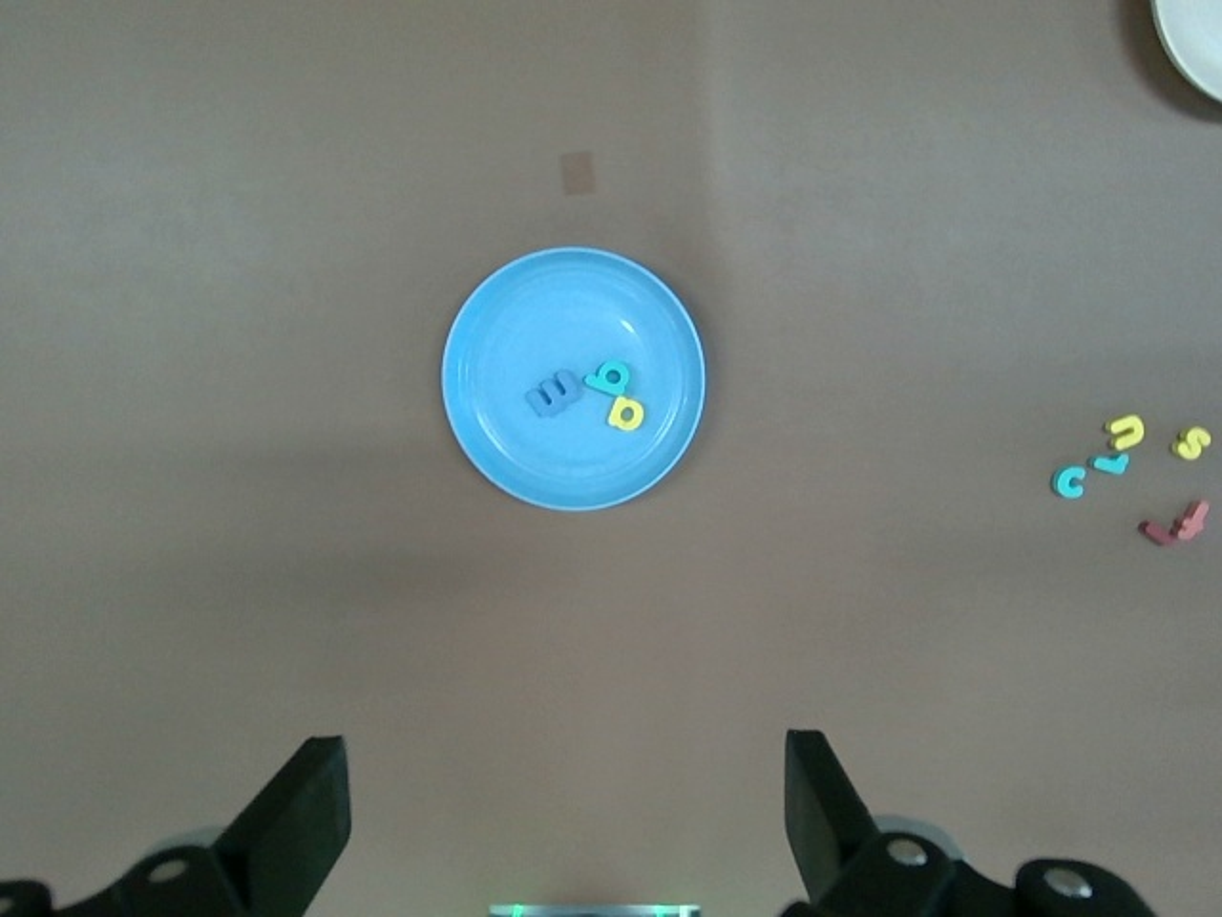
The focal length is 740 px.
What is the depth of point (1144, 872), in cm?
66.9
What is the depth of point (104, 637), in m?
0.630
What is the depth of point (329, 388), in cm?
58.4
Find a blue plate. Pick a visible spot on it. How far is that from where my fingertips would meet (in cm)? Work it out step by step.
Where the fingertips would meet: at (570, 746), depth ≈ 16.4 cm
Blue plate: at (545, 329), depth ≈ 56.9 cm
Ahead = object depth − fingertip depth = 56.9 − 16.4 = 40.5 cm
Right of the fingertips ≈ -4.5 cm
Down from the fingertips ≈ -16.8 cm
Straight-line distance = √(ahead² + right² + down²) = √(40.5² + (-4.5)² + (-16.8)²) = 44.1 cm
